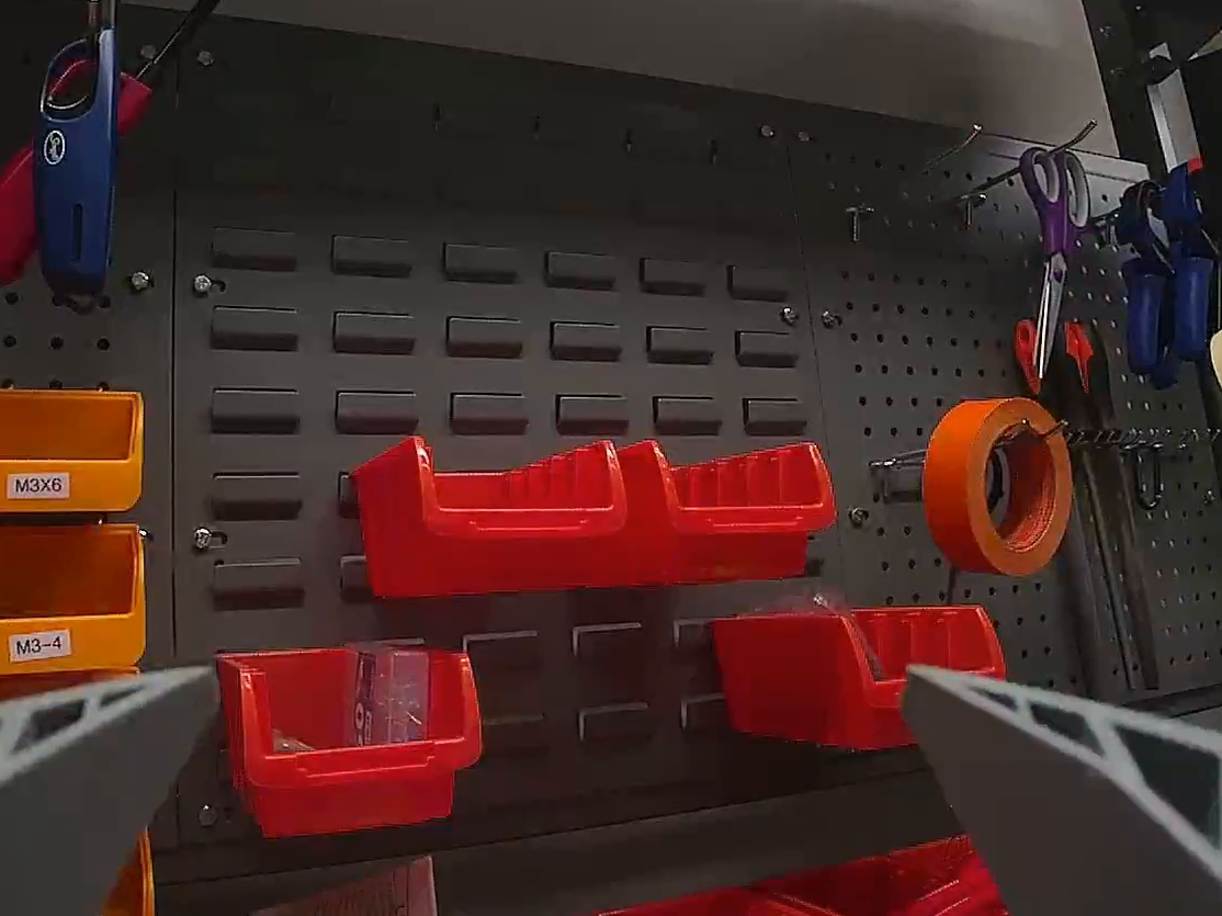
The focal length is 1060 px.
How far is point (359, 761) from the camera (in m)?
0.450
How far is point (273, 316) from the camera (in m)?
0.643
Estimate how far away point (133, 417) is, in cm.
54.3
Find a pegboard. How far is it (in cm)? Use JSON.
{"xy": [484, 252], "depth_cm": 70.8}
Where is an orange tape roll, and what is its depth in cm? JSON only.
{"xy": [971, 433], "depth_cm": 68.1}
